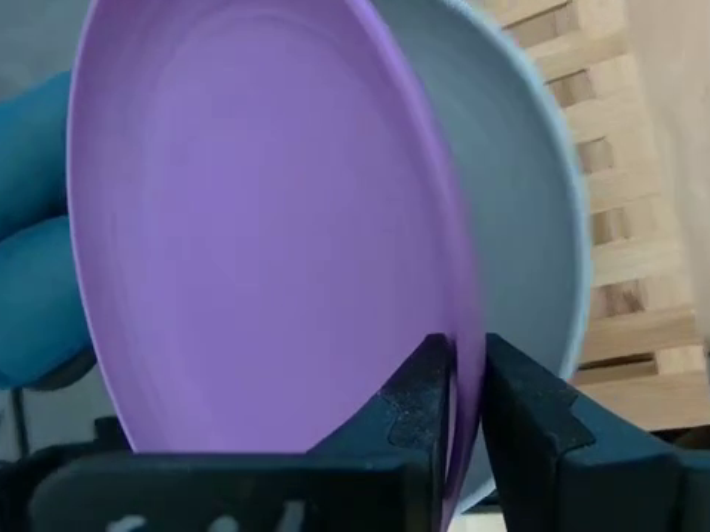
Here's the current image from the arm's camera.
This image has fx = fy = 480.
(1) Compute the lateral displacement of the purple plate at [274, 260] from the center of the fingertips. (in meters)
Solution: 0.061 meters left
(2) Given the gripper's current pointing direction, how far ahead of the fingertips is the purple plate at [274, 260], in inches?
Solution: approximately 2.4 inches
